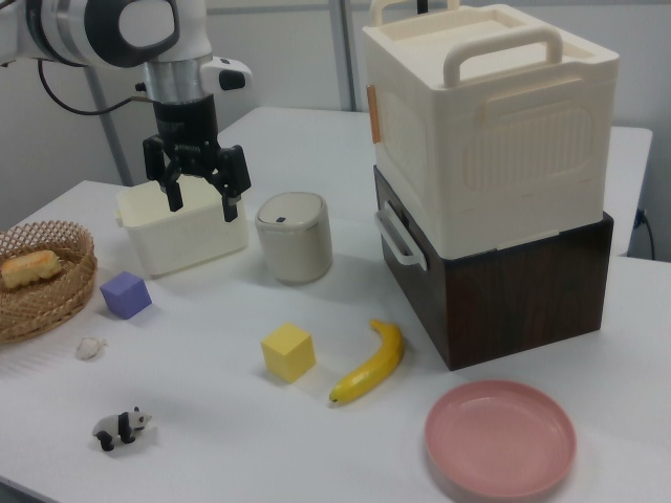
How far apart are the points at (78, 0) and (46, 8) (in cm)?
5.0
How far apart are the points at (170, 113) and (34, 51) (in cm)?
15.9
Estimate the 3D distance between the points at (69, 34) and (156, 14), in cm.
9.0
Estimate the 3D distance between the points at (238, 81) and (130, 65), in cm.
14.1
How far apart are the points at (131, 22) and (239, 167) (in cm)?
22.3
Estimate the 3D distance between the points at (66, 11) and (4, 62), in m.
0.100
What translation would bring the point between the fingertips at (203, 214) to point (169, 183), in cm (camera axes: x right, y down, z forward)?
-4.5, -4.1, -1.2
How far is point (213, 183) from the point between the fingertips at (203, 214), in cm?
7.0
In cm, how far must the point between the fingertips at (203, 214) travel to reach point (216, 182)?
7.2
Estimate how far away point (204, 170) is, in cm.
81.6
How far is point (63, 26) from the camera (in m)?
0.650
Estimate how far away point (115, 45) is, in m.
0.649
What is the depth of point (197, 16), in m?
0.732
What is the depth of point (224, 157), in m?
0.796
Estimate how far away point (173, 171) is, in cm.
84.1
